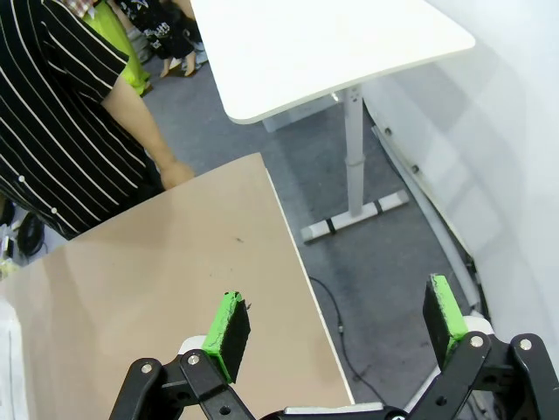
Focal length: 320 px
### How far away does the surface at (32,134) sit from the point where this was shot (mm)? No need to be exact. Format: JSON
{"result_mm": 445}

### does the surface at (63,140) exceed 300mm in distance from the camera
Format: JSON
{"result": true}

### The surface at (339,284) and the surface at (333,178): which of them is farther from the lens? Format: JSON
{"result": "surface at (333,178)"}

### How far is the surface at (280,98) from me, looking through this camera (mm)? No need to be exact. Format: JSON
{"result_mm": 604}

### Verify: the surface at (426,183) has smaller depth from the camera than the surface at (457,318). Format: JSON
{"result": false}

### I need the actual distance from the surface at (457,318) to the surface at (280,98), not the on-screen one. Answer in mm. No need to be exact. Format: JSON
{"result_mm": 582}

